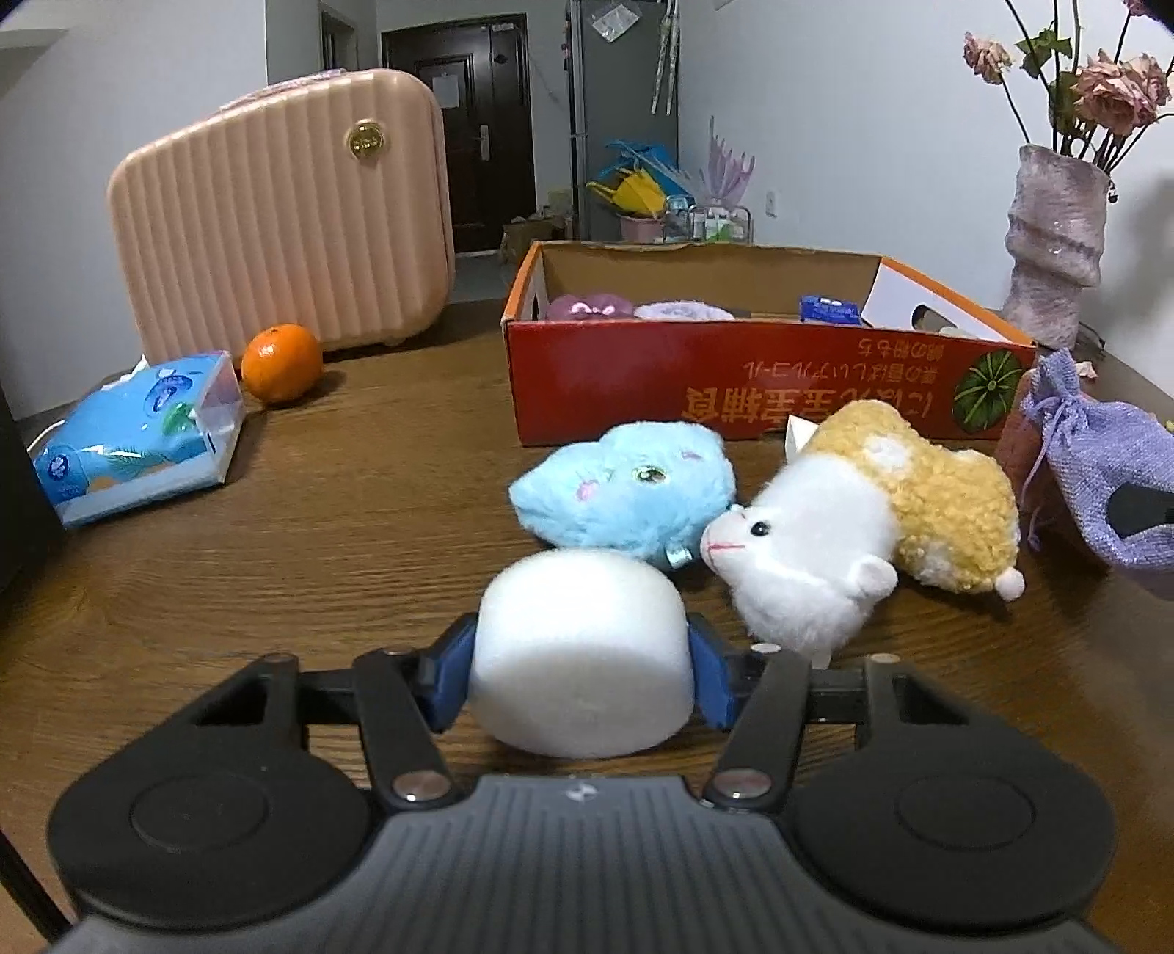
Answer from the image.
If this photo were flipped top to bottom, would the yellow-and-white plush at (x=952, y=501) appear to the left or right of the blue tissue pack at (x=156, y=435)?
right
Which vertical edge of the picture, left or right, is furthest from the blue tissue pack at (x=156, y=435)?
right
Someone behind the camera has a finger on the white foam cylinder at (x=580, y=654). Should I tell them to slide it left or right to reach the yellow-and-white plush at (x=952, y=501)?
right
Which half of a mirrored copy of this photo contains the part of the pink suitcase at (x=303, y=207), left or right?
right
